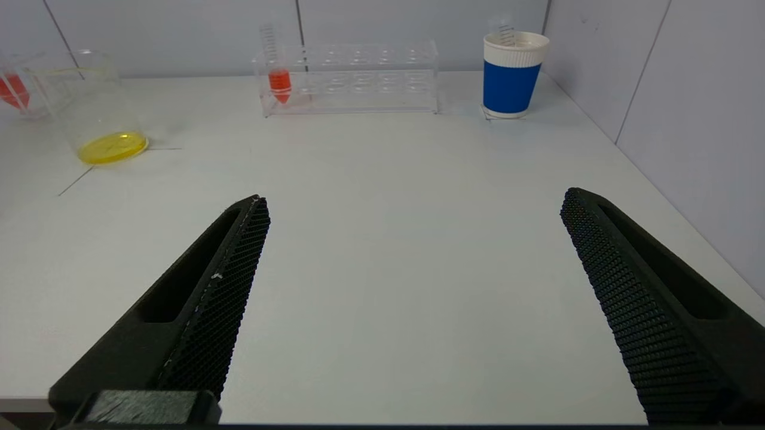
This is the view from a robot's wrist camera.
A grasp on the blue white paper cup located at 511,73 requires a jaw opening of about 6.3 centimetres.
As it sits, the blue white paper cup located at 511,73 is 9.1 centimetres tall.
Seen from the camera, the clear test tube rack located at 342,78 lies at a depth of 57.6 centimetres.
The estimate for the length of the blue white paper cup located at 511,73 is 10.8 centimetres.
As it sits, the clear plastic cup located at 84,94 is 10.3 centimetres tall.
